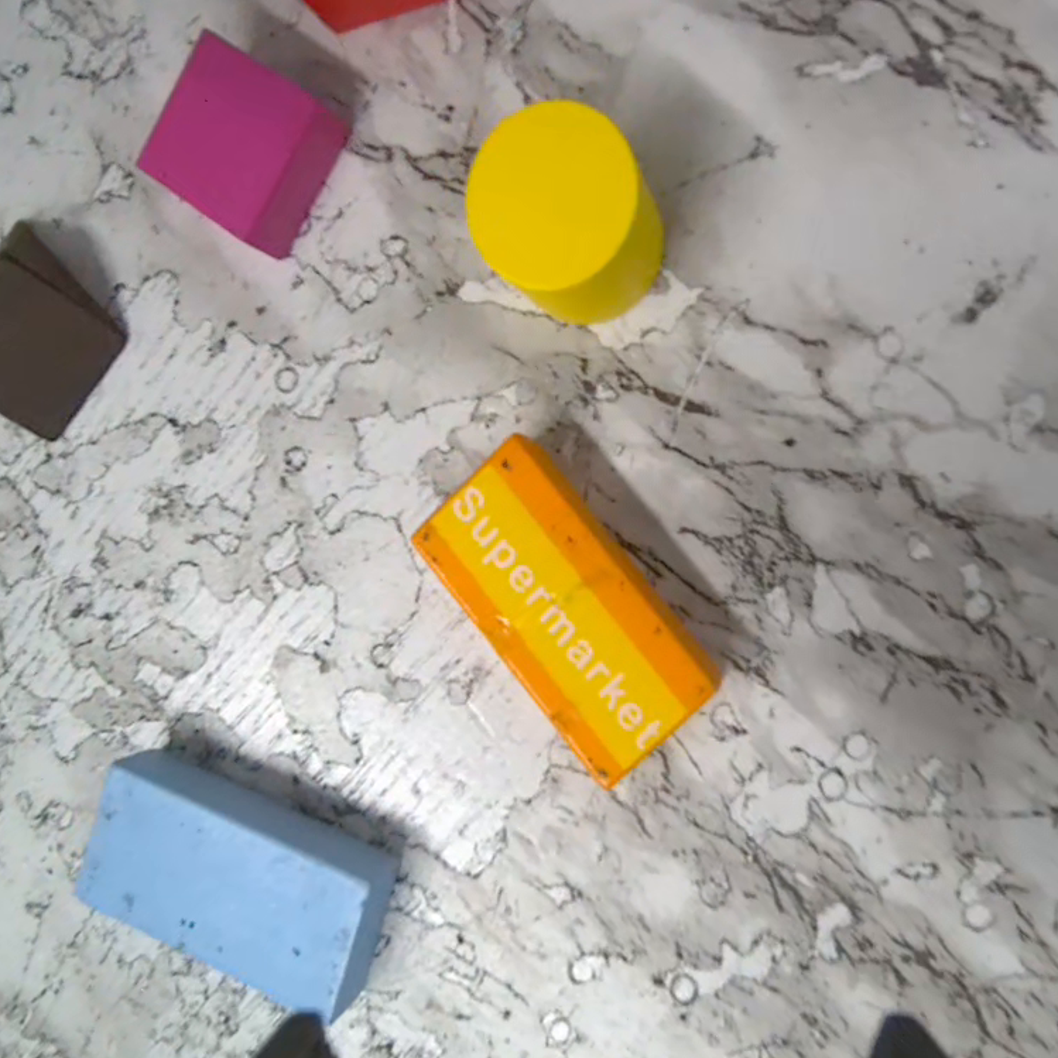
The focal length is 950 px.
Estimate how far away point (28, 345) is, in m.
0.201
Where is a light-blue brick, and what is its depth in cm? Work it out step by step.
Pixel: (235, 877)
Opposite edges: (96, 821), (378, 949)
Span in pixels = sqrt((378 - 96)**2 + (949 - 821)**2) = 310 px
True span ~ 6.3 cm
Depth = focal length * true span / span in pixels = 950 * 6.3 / 310 = 19.3 cm
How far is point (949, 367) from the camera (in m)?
0.172
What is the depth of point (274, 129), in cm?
18.5
